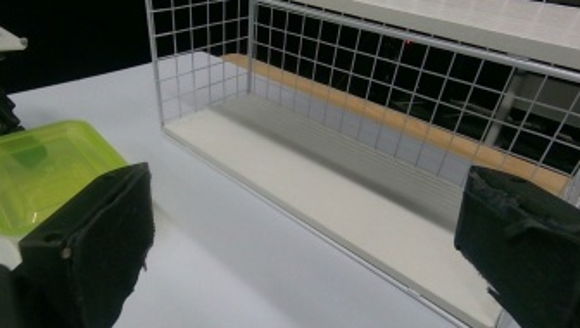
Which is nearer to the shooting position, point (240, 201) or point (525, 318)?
point (525, 318)

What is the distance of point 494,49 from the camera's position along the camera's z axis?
0.214 m

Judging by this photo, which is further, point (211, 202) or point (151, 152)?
point (151, 152)

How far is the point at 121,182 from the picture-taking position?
0.256 ft

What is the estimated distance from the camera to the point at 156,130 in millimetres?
472

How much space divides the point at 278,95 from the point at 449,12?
0.339 m

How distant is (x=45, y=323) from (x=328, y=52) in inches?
29.11

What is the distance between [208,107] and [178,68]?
20.1 cm

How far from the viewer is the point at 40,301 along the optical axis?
0.060 meters

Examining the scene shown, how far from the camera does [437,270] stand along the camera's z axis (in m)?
0.309

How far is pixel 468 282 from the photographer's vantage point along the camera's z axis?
30.1 centimetres

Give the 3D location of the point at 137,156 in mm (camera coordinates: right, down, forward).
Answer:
(-176, -9, 422)

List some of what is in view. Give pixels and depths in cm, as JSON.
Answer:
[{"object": "container", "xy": [31, 171], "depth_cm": 32.1}]

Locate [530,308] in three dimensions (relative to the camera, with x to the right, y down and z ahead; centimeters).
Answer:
(4.6, 2.7, 7.4)

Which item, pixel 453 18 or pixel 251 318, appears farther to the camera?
pixel 251 318

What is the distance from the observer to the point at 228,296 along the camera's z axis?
0.281 meters

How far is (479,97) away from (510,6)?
0.401m

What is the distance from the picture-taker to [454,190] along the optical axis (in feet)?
1.318
